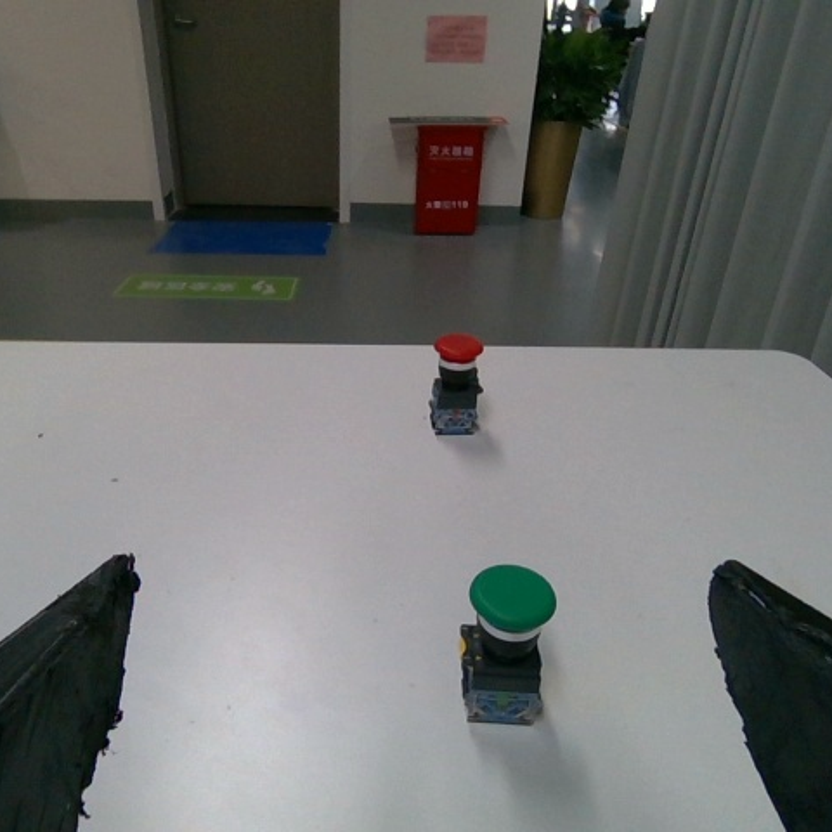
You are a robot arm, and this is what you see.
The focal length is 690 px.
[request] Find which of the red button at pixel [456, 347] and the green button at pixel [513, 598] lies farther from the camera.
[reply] the red button
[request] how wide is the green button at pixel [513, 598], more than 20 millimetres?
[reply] yes
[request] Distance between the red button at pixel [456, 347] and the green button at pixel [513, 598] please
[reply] around 27.3 centimetres
